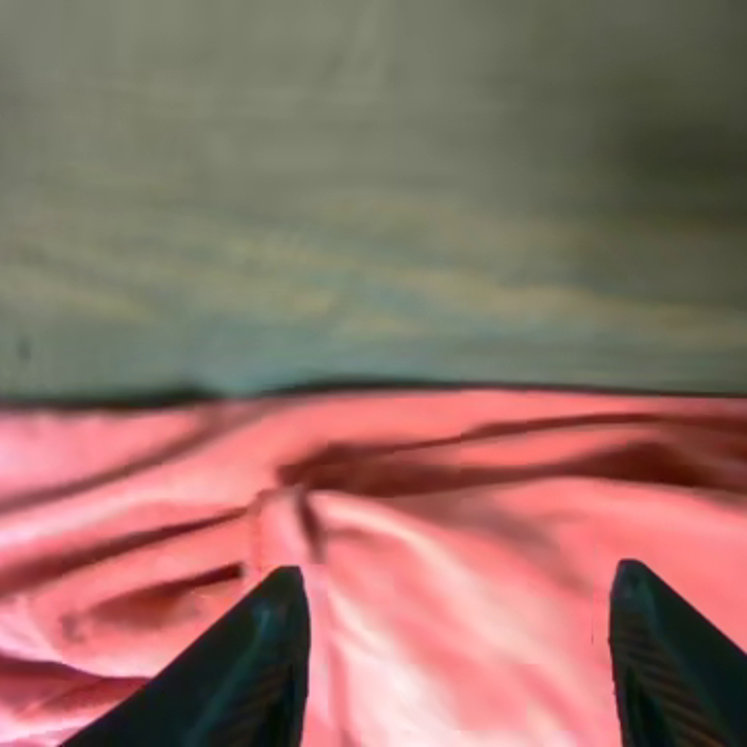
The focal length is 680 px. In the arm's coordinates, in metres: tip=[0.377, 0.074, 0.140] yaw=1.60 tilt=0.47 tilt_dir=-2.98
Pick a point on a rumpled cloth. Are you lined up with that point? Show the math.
Rumpled cloth: at (422, 499)
Where the gripper would land: (483, 484)
Gap right in the image ≈ -0.021 m
Gap up in the image ≈ -0.004 m
Image right, in the arm's axes = (cos(yaw), sin(yaw)) = (cos(1.60), sin(1.60)) = (-0.029, 1.000)
Image up, in the arm's axes = (-sin(yaw), cos(yaw)) = (-1.000, -0.029)
Move = gap right · image right + gap up · image up = -0.021 · (-0.029, 1.000) + (-0.004) · (-1.000, -0.029) = (0.005, -0.021) m
Target = tip + move = (0.377, 0.074) + (0.005, -0.021) = (0.382, 0.053) m
Length of the move = √(0.005² + (-0.021)²) = 0.022 m
Lined up (within 0.02 m)? 0.022 ≥ 0.02, so no
